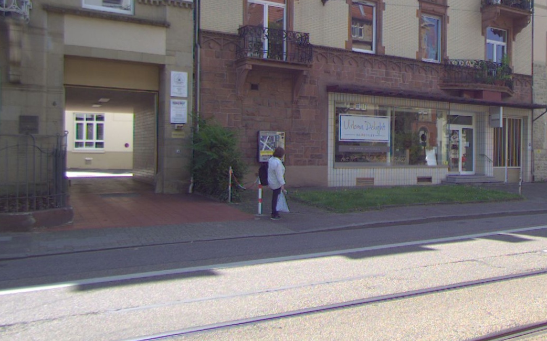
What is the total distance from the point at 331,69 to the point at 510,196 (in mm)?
7860

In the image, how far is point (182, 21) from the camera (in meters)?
16.8

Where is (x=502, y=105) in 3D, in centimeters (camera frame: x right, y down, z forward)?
(1076, -294, 2291)

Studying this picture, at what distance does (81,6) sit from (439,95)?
13.0 m

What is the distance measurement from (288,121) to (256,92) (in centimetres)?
150

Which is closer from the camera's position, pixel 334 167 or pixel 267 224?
pixel 267 224

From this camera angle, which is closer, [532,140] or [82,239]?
[82,239]

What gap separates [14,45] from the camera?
47.7ft

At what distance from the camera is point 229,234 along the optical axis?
9.86m

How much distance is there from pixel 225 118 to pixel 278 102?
200cm

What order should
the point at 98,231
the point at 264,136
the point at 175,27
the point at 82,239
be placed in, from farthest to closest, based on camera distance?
the point at 264,136 → the point at 175,27 → the point at 98,231 → the point at 82,239

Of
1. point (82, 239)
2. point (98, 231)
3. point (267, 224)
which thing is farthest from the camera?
point (267, 224)

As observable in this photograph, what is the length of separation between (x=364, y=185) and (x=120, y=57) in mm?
8441

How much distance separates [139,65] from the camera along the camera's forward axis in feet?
56.6

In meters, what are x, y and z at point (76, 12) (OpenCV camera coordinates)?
(-5.46, -4.32, 15.71)

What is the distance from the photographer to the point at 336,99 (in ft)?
65.0

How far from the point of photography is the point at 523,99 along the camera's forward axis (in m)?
23.5

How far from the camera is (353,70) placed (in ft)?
64.3

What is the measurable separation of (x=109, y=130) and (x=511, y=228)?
32.6 meters

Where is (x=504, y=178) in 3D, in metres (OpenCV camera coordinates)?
(10.91, 0.39, 23.15)

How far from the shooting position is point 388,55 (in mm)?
20146

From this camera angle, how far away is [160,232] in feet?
31.9

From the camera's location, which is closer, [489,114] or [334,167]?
[334,167]
